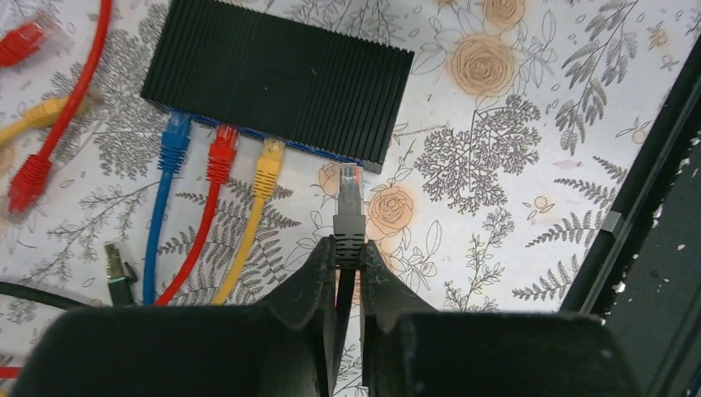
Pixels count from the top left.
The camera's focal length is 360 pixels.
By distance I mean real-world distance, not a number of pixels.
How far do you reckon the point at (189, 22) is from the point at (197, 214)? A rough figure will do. roughly 4 in
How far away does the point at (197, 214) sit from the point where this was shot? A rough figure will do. roughly 8 in
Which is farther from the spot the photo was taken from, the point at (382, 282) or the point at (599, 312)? the point at (599, 312)
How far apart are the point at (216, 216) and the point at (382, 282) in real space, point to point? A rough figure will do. roughly 6 in
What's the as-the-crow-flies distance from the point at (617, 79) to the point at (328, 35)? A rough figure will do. roughly 7 in
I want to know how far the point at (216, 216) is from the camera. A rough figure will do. roughly 8 in
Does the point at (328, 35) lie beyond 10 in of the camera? no
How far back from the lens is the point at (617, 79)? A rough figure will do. roughly 9 in
